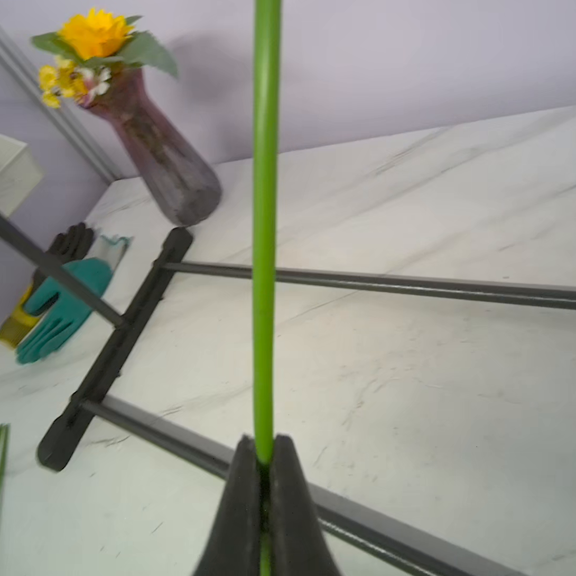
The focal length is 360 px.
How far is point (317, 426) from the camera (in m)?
0.300
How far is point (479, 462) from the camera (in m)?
0.241
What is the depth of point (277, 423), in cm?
31.6
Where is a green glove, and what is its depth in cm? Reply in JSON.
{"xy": [68, 313], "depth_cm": 54.0}
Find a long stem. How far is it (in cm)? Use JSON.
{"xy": [262, 296], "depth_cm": 6.9}
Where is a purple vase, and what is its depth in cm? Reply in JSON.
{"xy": [181, 181], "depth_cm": 52.0}
